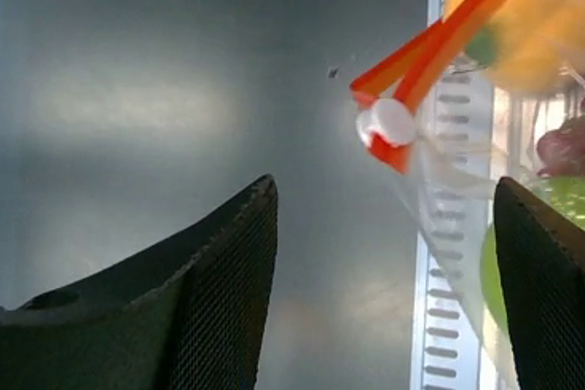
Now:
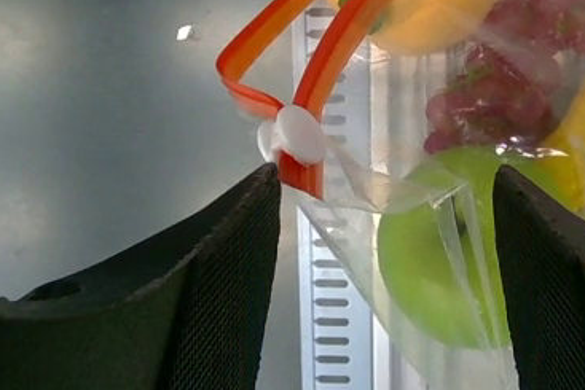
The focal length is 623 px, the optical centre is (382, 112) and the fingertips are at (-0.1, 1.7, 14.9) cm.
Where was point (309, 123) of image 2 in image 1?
[400, 111]
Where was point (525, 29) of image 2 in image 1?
out of view
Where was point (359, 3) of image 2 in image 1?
[458, 24]
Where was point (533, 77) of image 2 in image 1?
out of view
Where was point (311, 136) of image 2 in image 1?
[401, 121]
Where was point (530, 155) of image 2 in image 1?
out of view
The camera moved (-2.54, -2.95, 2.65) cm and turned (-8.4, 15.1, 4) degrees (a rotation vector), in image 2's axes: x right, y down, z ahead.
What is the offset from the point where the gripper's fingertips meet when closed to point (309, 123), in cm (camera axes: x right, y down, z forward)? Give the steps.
Same point in image 1: (400, 111)
Lens distortion: small
With the camera's turn undone = (400, 111) rotated by (8.4, -15.1, -4) degrees = (229, 22)
Shift in y = 22 - 123 = -101 px
Pixels from centre = 22 - 112 = -90 px
Depth = (focal length × move down - pixels from centre × move ahead) / shift = (623 × (-2.95) - (-90) × 2.65) / (-101) = (-1837.85 - (-238.5)) / (-101) = -1599.35 / (-101) = 15.8 cm
Right of the camera = (x - centre x) × depth / focal length = (309 - 382) × 15.8 / 623 = -1.9 cm
Down from the camera = (y - centre y) × depth / focal length = (123 - 112) × 15.8 / 623 = 0.3 cm
From the fingertips = (right, down, depth) - fingertips = (-1.9, 0.3, 15.8) - (-0.1, 1.7, 14.9) = (-1.8, -1.4, 0.9) cm
Would closing now pinch that exact spot? no
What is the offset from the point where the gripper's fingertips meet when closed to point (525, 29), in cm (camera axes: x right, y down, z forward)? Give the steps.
Same point in image 1: out of view, so can't triangulate
Depth ≈ 27.4 cm
Right of the camera = (x - centre x) × depth / focal length = (525 - 382) × 27.4 / 623 = 6.3 cm
Down from the camera = (y - centre y) × depth / focal length = (29 - 112) × 27.4 / 623 = -3.7 cm
From the fingertips = (right, down, depth) - fingertips = (6.3, -3.7, 27.4) - (-0.1, 1.7, 14.9) = (6.4, -5.4, 12.5) cm
Would closing now pinch that exact spot? no
